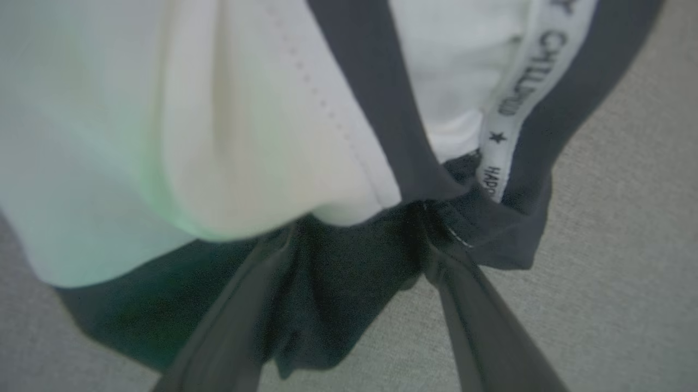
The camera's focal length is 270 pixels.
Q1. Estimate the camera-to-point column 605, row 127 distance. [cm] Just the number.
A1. 10

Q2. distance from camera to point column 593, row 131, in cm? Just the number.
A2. 10

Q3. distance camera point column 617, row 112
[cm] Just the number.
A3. 10

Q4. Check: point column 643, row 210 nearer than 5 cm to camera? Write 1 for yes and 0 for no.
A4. 0

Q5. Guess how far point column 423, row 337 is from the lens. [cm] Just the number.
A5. 11

